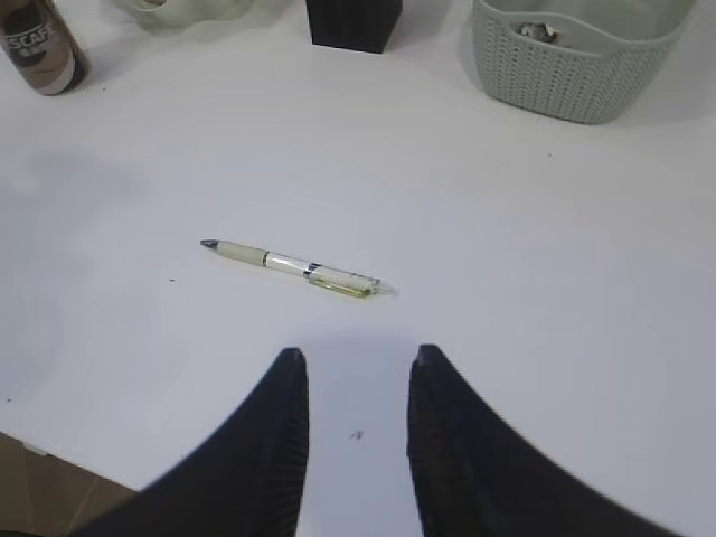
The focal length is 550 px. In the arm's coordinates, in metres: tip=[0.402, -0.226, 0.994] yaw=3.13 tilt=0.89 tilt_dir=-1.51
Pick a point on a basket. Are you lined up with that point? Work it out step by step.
Basket: at (571, 68)
Spot straight below the gripper: (384, 461)
Error right in the picture ~ 0.146 m
Error up in the picture ~ 0.257 m
Picture right, in the arm's axes = (cos(yaw), sin(yaw)) = (cos(3.13), sin(3.13)) = (-1.000, 0.012)
Picture up, in the arm's axes = (-sin(yaw), cos(yaw)) = (-0.012, -1.000)
Move = error right * picture right + error up * picture up = 0.146 * (-1.000, 0.012) + 0.257 * (-0.012, -1.000) = (-0.149, -0.255) m
New position = tip + move = (0.402, -0.226) + (-0.149, -0.255) = (0.253, -0.481) m
Length of the move = sqrt((-0.149)**2 + (-0.255)**2) = 0.295 m
Lined up (within 0.02 m)? 0.295 >= 0.02, so no
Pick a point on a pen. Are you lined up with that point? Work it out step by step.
Pen: at (298, 264)
Spot straight below the gripper: (384, 461)
Error right in the picture ~ -0.056 m
Error up in the picture ~ 0.132 m
Picture right, in the arm's axes = (cos(yaw), sin(yaw)) = (cos(3.13), sin(3.13)) = (-1.000, 0.012)
Picture up, in the arm's axes = (-sin(yaw), cos(yaw)) = (-0.012, -1.000)
Move = error right * picture right + error up * picture up = -0.056 * (-1.000, 0.012) + 0.132 * (-0.012, -1.000) = (0.054, -0.133) m
New position = tip + move = (0.402, -0.226) + (0.054, -0.133) = (0.456, -0.359) m
Length of the move = sqrt(0.054**2 + (-0.133)**2) = 0.144 m
Lined up (within 0.02 m)? 0.144 >= 0.02, so no
